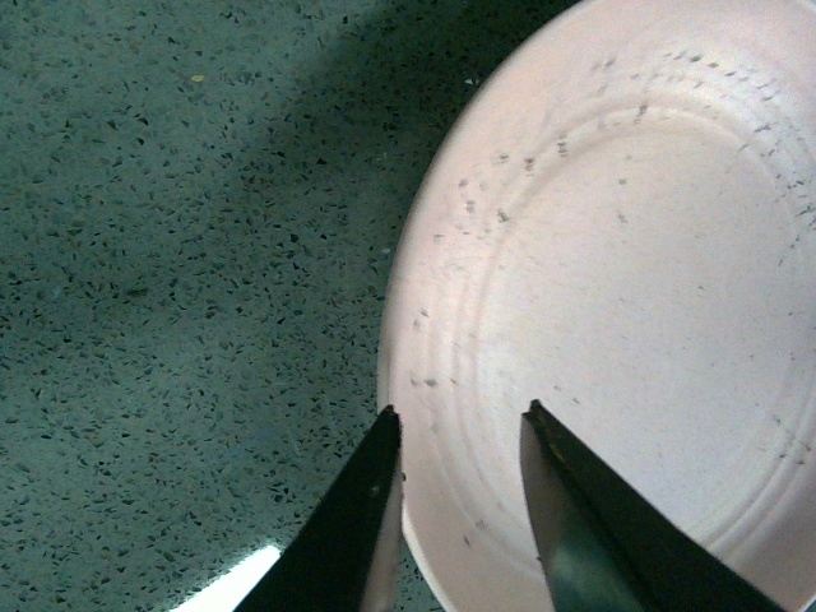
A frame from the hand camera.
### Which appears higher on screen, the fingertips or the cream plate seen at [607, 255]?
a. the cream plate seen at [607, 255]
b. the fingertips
a

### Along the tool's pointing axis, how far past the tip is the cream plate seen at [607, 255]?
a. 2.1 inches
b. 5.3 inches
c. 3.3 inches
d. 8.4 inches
c

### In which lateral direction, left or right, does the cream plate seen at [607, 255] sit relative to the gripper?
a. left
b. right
b

